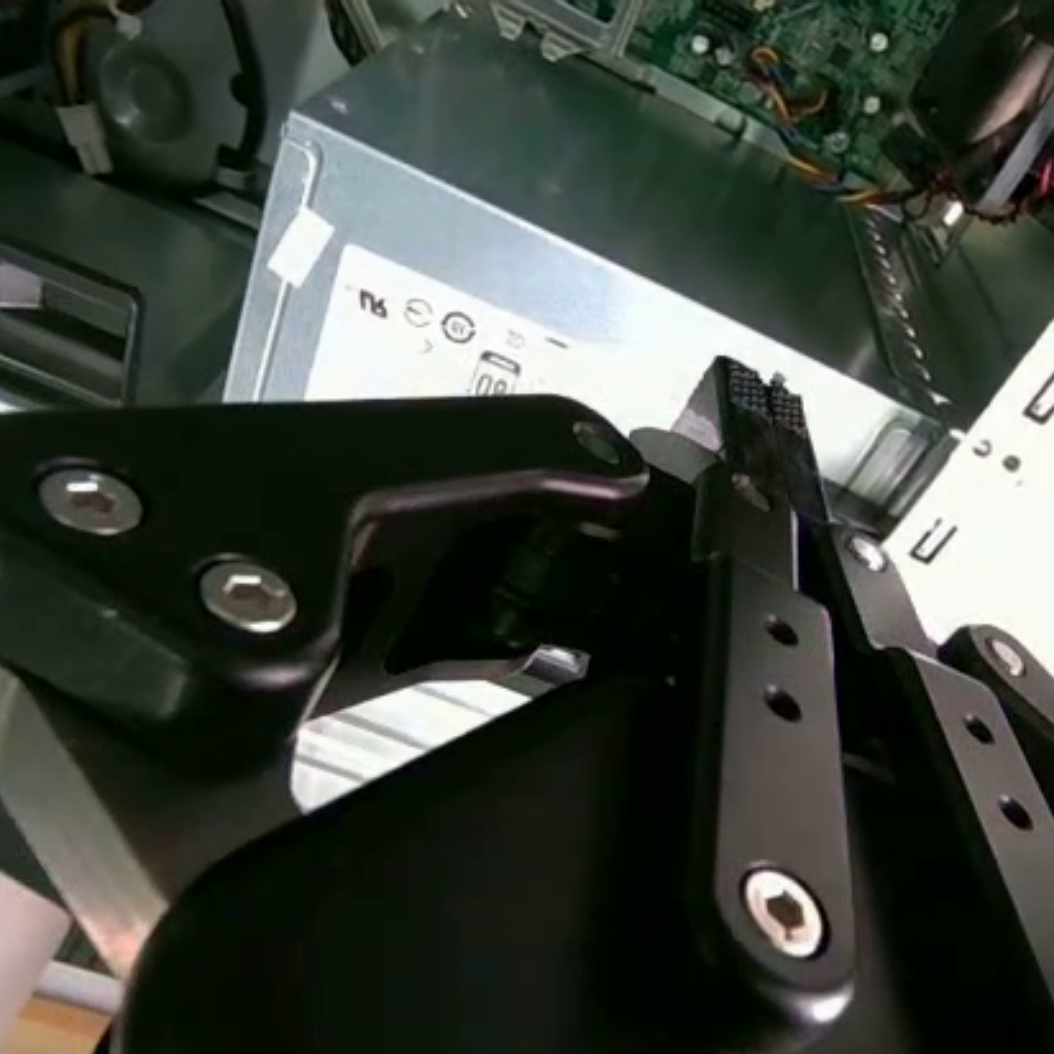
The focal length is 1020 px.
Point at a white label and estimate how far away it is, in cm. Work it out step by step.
Pixel: (405, 333)
Endpoints: (324, 320), (574, 388)
Size in pixels = sqrt((574 - 324)^2 + (388 - 320)^2) = 259 px
Actual size: about 5.2 cm
Distance = focal length * actual size / size in pixels = 1020 * 5.2 / 259 = 20.5 cm
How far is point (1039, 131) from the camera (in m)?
0.174
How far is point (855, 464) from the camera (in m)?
0.217
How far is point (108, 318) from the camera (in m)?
0.210
